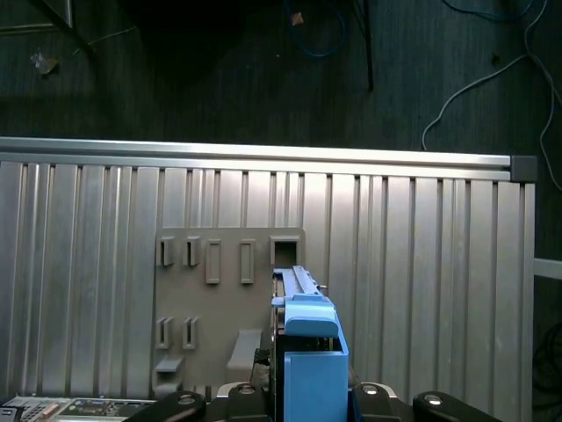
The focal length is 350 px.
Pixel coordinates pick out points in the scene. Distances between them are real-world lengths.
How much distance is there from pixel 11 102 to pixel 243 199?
4.511 ft

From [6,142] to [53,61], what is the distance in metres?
1.110

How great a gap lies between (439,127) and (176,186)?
1.156m

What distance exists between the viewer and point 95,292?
1.602ft

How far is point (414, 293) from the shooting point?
0.489 meters

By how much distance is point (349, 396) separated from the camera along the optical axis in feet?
0.359

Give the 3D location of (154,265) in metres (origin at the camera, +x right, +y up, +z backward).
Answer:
(-0.179, -0.071, -0.489)

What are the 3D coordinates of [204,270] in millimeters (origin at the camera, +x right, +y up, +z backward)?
(-108, -76, -483)

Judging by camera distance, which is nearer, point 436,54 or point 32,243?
point 32,243

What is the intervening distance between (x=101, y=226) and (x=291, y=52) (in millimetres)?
1106

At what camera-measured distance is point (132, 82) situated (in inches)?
52.81

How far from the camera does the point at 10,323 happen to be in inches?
19.16

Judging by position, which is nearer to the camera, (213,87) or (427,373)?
(427,373)

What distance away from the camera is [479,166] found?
1.628ft

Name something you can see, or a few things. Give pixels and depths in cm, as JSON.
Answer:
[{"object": "grey fixture plate", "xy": [230, 298], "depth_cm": 48.1}, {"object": "disk", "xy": [309, 369], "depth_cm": 10.6}]

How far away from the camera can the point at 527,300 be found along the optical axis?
1.602 feet

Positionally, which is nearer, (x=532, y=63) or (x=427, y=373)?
(x=427, y=373)

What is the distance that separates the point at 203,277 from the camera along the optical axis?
1.582 ft
